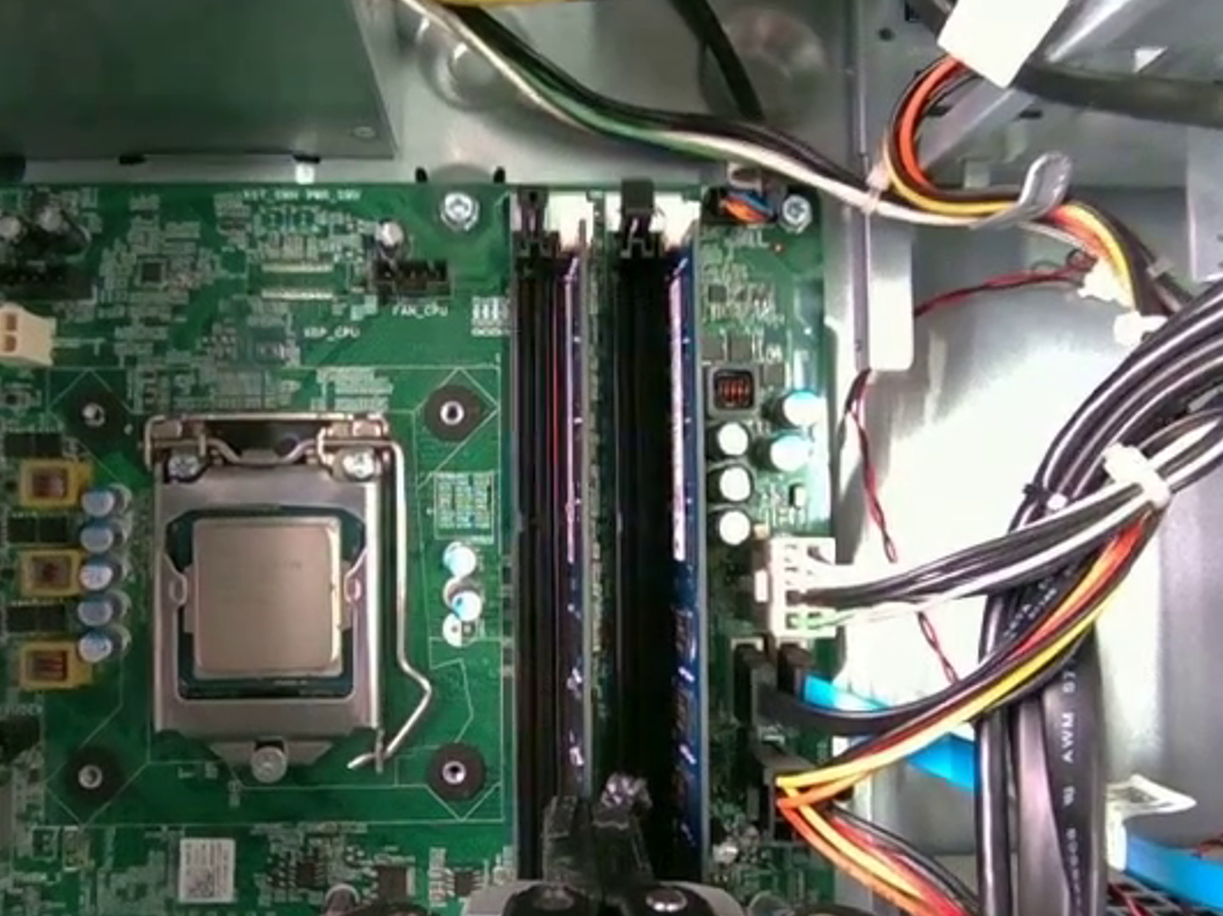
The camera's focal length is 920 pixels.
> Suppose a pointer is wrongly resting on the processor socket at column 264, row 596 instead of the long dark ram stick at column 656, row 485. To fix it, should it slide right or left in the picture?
right
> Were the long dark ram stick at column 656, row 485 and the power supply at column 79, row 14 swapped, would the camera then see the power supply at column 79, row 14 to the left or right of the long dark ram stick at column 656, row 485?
right
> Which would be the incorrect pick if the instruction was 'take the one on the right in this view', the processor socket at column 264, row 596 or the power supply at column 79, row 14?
the power supply
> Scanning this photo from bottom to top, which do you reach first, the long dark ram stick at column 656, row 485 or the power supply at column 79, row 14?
the long dark ram stick
